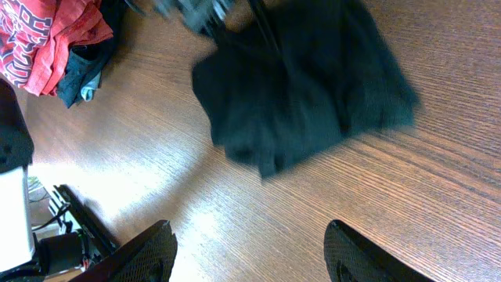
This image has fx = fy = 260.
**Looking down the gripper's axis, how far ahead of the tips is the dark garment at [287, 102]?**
Looks like 7.2 in.

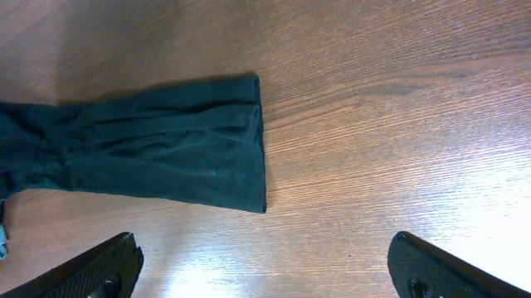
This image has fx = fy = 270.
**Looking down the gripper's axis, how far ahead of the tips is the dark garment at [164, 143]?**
Looks like 10.2 in.

